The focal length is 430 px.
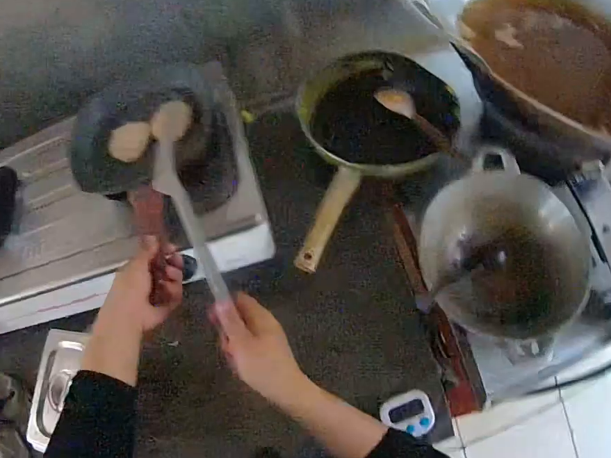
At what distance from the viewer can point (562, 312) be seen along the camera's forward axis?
1.818 ft

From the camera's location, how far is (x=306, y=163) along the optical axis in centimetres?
67.1

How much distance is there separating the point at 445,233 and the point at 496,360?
20.6cm

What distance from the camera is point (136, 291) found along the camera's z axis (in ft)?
1.40

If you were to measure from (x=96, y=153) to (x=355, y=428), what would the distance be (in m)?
0.52

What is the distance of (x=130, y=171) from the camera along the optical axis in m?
0.59

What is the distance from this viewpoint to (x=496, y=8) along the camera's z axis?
61.0cm

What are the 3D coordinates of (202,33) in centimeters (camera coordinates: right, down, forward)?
(-18.3, -36.5, 71.8)

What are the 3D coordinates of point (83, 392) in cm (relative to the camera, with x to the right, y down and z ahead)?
(-20.6, 16.0, 34.6)

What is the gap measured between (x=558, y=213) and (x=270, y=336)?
0.48 m

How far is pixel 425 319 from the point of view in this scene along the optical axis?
0.57 m

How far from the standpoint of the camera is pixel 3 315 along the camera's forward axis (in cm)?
60.7

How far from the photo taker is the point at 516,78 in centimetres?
57.3

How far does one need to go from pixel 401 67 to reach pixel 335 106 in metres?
0.16

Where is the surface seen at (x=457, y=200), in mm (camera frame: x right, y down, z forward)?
(223, -39, 597)

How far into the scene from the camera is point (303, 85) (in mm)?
734

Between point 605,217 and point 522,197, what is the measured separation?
16.1 cm
